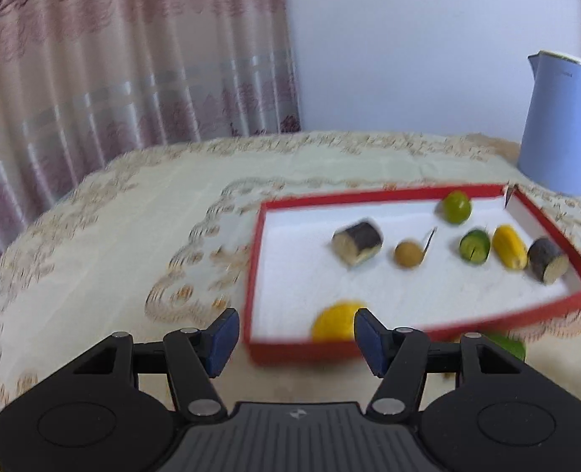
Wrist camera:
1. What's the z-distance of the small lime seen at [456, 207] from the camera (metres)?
0.314 metres.
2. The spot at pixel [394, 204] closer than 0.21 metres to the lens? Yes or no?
No.
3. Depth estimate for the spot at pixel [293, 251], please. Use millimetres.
320 millimetres.
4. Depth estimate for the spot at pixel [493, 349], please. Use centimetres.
7.7 centimetres.
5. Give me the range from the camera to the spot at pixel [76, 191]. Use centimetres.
56.8 centimetres.
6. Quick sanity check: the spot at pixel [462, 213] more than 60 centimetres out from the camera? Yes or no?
No.
